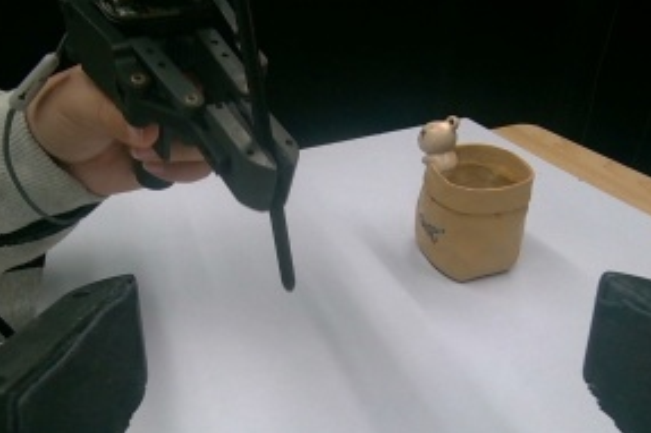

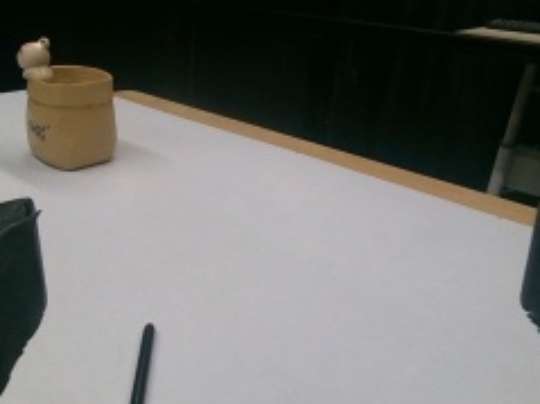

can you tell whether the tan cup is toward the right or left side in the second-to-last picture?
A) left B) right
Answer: B
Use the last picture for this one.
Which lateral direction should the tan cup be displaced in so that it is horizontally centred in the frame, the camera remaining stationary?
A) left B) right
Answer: B
